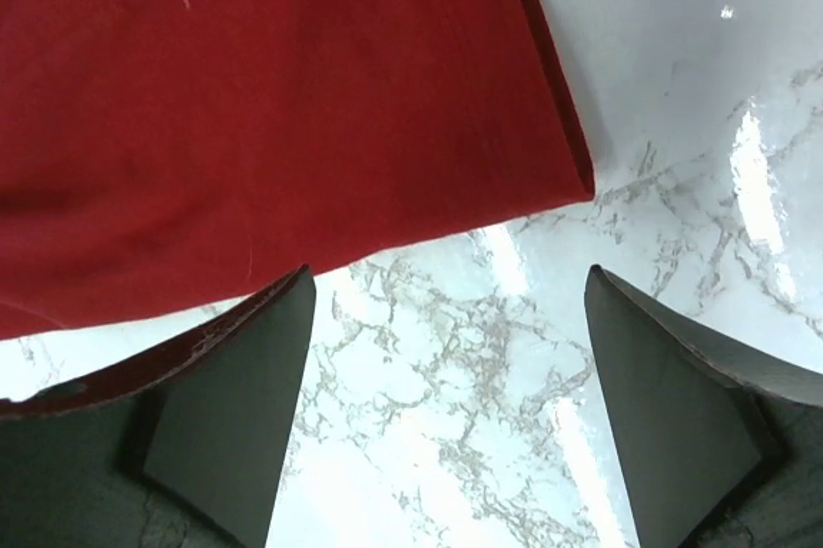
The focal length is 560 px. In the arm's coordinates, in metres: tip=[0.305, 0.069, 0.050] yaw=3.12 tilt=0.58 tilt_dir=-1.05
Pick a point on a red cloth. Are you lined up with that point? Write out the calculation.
Red cloth: pixel (275, 65)
Spot straight below the gripper: (485, 230)
Error right in the picture ≈ -0.071 m
Error up in the picture ≈ 0.050 m
Picture right, in the arm's axes = (cos(yaw), sin(yaw)) = (cos(3.12), sin(3.12)) = (-1.000, 0.022)
Picture up, in the arm's axes = (-sin(yaw), cos(yaw)) = (-0.022, -1.000)
Move = error right × picture right + error up × picture up = -0.071 × (-1.000, 0.022) + 0.050 × (-0.022, -1.000) = (0.070, -0.052) m
New position = tip + move = (0.305, 0.069) + (0.070, -0.052) = (0.375, 0.017) m
Distance to move = √(0.070² + (-0.052)²) = 0.087 m
Lined up (within 0.02 m)? 0.087 ≥ 0.02, so no
